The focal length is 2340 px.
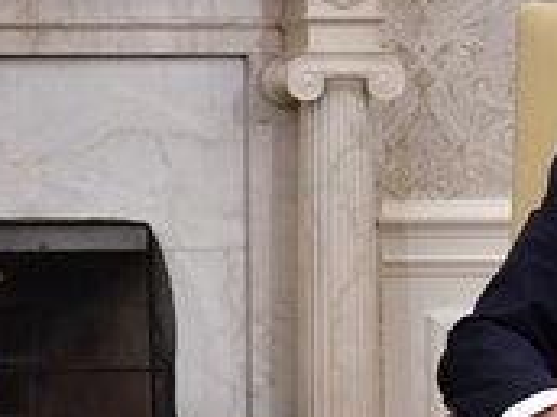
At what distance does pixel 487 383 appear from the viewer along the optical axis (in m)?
2.78

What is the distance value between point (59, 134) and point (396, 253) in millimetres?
734

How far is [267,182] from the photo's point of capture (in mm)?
4653

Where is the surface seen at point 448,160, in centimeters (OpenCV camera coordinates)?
(35, -10, 483)

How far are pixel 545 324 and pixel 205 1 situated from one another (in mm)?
1795

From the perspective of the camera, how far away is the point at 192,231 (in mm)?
4641

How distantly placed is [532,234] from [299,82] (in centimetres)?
151

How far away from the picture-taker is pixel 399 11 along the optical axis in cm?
481

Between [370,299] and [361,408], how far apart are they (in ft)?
0.70

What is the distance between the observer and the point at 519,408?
107 inches

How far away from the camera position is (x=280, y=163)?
15.3 ft

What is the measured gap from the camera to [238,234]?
466 centimetres

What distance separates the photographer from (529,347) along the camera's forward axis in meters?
2.87

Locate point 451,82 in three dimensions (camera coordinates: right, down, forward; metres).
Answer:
(0.35, -0.26, 4.83)

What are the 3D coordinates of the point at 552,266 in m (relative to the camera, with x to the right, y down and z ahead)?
(0.34, 0.07, 2.99)

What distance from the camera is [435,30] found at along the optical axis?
482 centimetres

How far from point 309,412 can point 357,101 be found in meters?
0.61
